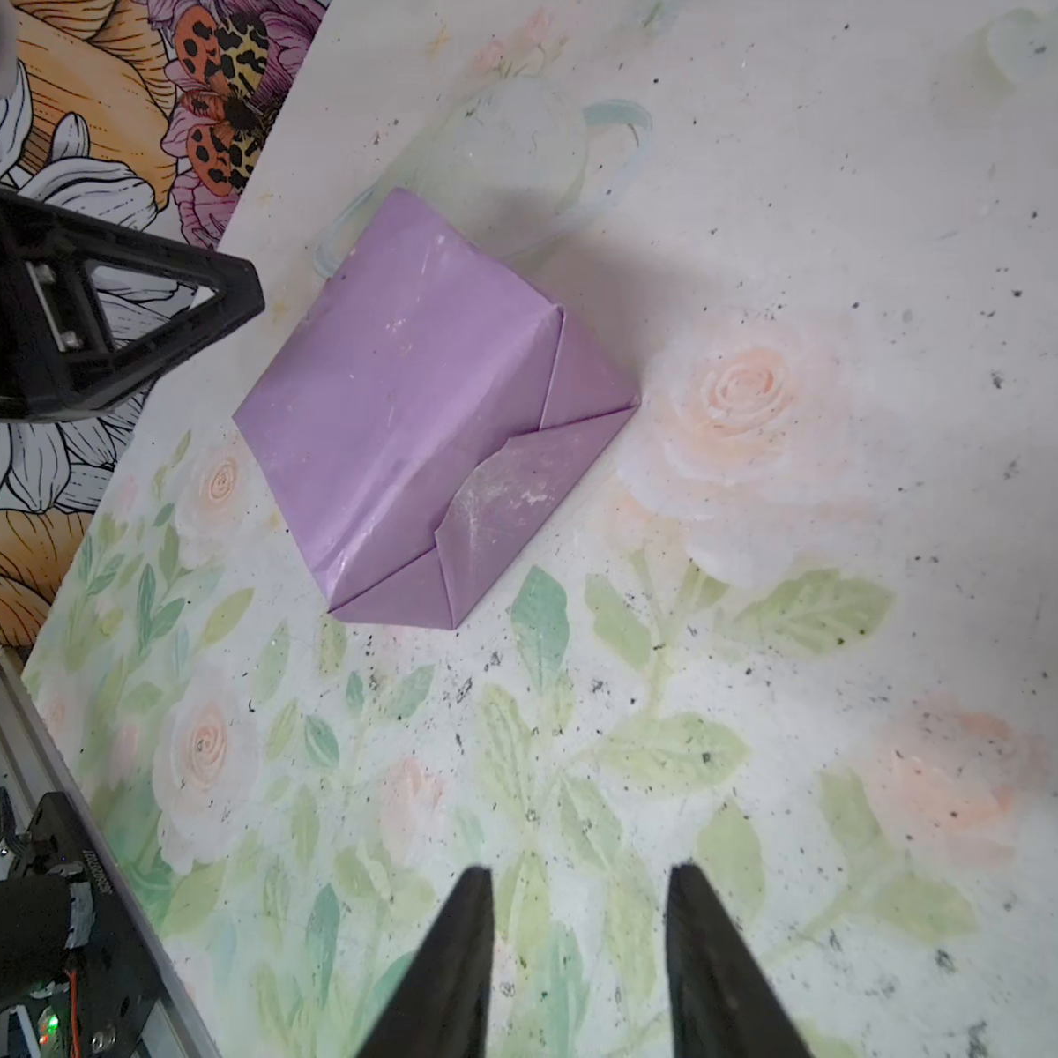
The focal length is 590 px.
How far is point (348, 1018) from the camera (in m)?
0.271
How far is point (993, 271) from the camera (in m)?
0.212
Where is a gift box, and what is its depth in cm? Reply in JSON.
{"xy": [438, 402], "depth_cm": 22.0}
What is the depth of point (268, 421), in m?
0.272
